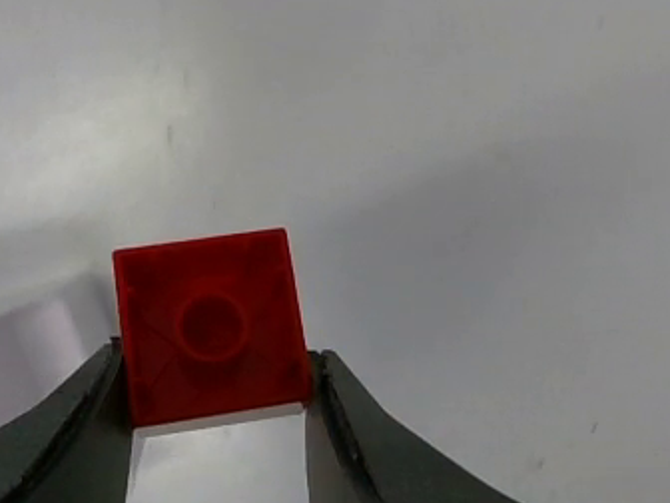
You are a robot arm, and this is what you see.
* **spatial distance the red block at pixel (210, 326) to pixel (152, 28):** 27 cm
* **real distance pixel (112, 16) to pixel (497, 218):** 21 cm
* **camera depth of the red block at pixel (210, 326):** 14 cm
